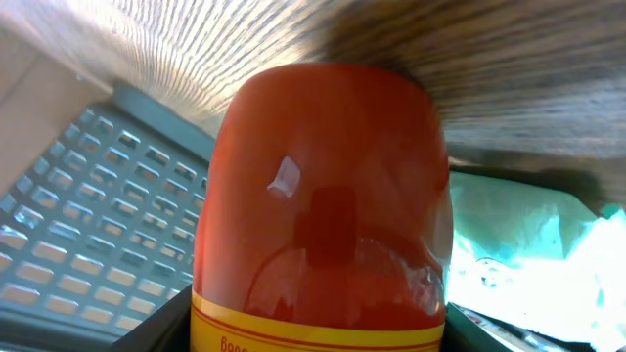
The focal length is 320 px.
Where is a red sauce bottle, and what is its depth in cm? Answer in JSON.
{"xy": [325, 236], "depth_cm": 6.0}
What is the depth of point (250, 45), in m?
0.107
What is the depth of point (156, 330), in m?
0.062
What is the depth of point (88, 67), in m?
0.410
